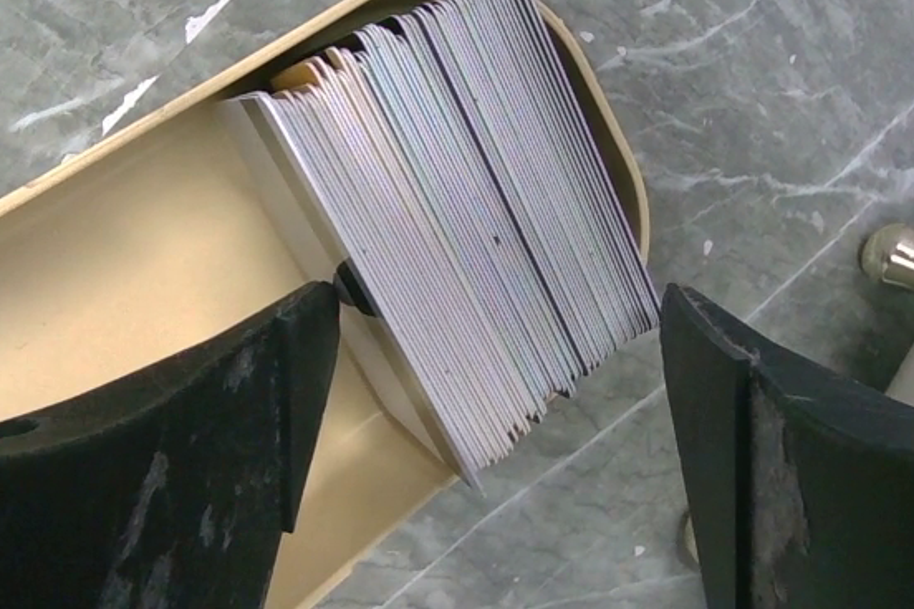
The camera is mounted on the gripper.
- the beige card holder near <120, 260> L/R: left
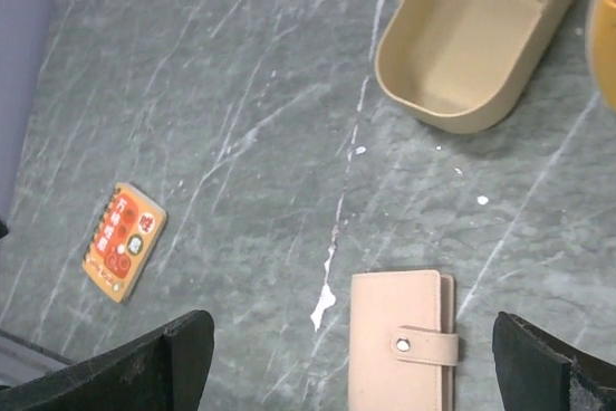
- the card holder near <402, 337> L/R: right
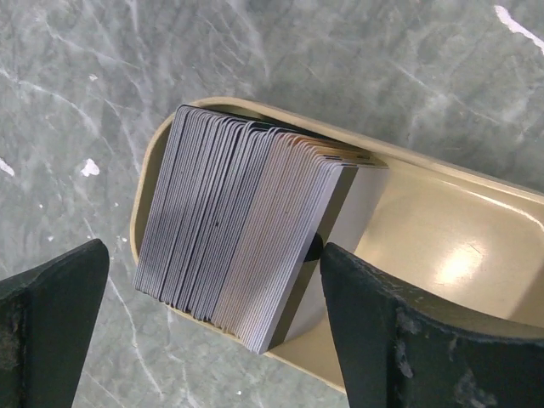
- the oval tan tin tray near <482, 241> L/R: right
